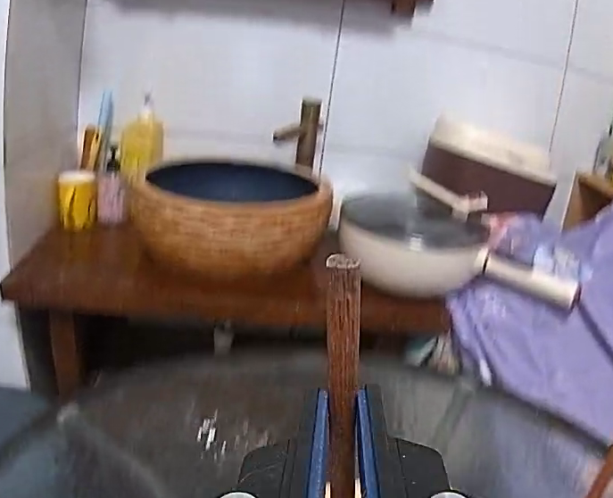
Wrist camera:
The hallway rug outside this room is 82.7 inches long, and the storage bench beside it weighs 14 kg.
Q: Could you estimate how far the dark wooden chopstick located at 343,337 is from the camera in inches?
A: about 4.5 inches
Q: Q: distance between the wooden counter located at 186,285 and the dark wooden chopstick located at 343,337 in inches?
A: about 33.2 inches
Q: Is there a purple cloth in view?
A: Yes, there is.
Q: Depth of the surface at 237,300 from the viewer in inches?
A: about 35.6 inches
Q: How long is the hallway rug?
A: The hallway rug is 82.7 inches long.
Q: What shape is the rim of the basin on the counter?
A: Round
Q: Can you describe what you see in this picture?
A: A gripper holds up a brown wooden stick in front of a wooden counter with a brown basin, a cream pan with a glass lid, a yellow cup and bottles, beside a purple cloth.
